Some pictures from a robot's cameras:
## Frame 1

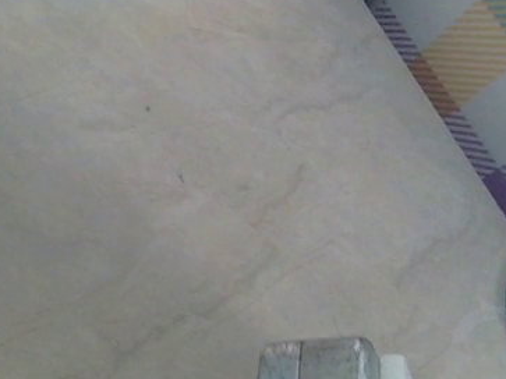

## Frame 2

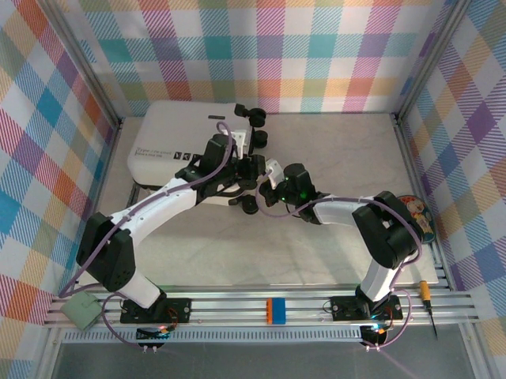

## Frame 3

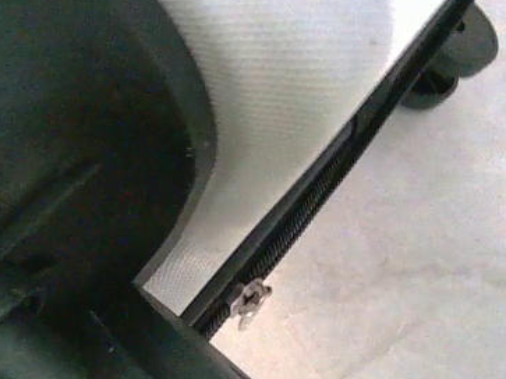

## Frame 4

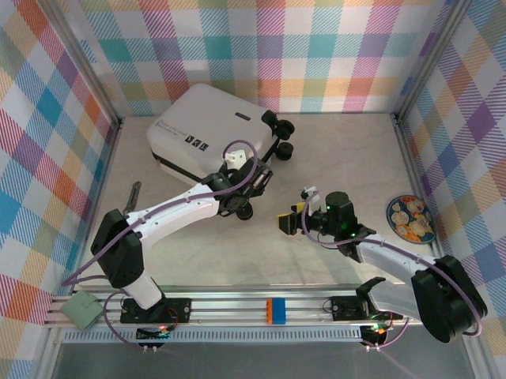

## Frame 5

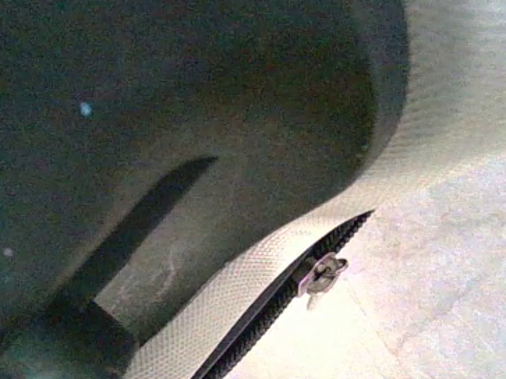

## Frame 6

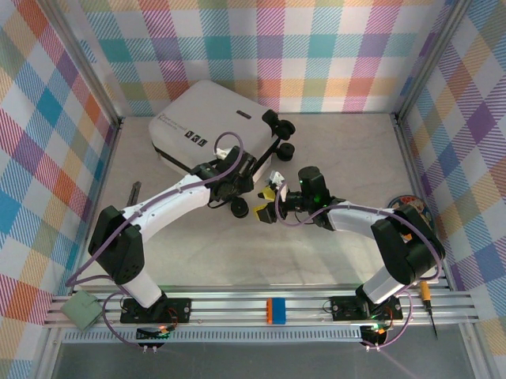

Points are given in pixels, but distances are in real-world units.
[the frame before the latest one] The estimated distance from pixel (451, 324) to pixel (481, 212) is 5.9cm.
